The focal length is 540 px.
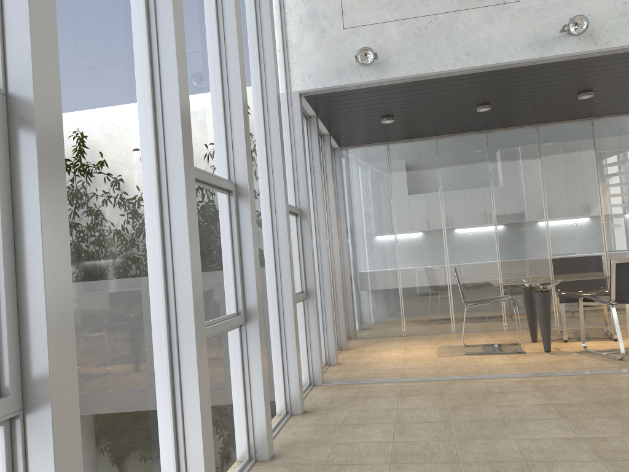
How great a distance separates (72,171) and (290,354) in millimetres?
2634

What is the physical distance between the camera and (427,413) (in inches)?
149

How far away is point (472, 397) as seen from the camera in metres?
4.10

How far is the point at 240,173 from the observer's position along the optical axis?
320 cm

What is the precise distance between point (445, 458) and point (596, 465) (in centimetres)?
74

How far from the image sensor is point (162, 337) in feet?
7.26

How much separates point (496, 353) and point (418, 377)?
1259 mm

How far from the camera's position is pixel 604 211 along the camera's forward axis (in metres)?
7.07

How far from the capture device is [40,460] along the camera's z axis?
136cm

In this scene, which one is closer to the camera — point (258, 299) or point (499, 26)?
point (258, 299)

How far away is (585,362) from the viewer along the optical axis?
4988 mm

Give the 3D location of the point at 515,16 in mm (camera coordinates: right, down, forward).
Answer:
(1740, -1894, 4711)

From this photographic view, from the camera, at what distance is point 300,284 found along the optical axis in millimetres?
4913

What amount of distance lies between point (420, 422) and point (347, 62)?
3152 mm

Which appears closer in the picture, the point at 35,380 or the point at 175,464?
the point at 35,380

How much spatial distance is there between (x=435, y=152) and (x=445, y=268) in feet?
5.30

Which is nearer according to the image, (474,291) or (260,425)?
(260,425)

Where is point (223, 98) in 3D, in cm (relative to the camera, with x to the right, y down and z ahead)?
(-54, -81, 323)

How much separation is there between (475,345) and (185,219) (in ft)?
15.9

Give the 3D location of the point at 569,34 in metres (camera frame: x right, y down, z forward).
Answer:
(2.16, -1.71, 4.62)

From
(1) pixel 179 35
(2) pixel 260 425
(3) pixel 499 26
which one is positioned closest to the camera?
(1) pixel 179 35

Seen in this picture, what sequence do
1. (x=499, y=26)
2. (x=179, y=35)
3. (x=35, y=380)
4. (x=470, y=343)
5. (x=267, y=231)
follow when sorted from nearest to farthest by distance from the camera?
(x=35, y=380), (x=179, y=35), (x=267, y=231), (x=499, y=26), (x=470, y=343)

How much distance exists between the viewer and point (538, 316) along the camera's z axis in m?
5.61
